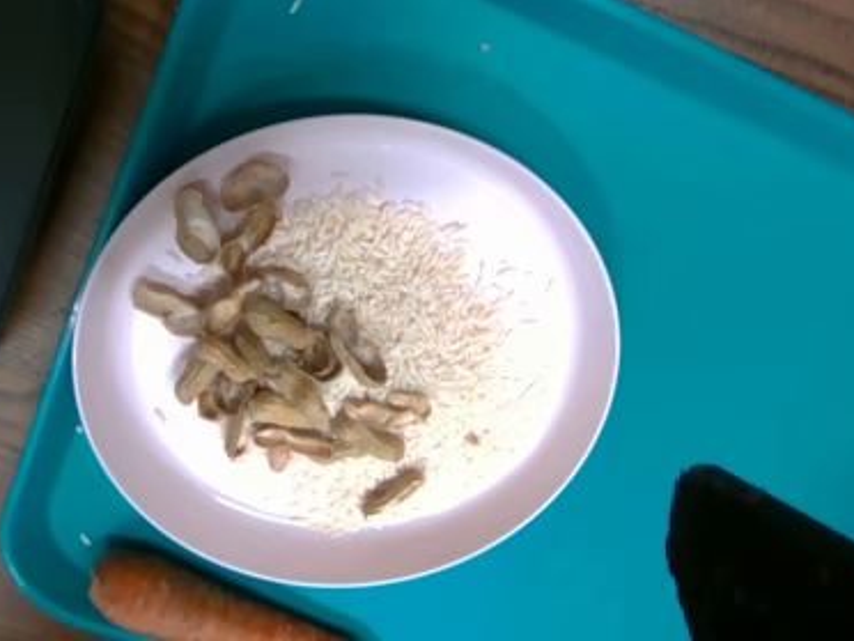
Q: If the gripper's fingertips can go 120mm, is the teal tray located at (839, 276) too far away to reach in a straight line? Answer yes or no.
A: Yes.
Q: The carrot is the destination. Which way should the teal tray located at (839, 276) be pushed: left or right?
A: left
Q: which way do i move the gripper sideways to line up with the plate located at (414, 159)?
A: right
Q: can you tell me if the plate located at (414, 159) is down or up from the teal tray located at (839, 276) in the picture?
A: up
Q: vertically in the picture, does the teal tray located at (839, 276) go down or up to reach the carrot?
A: down
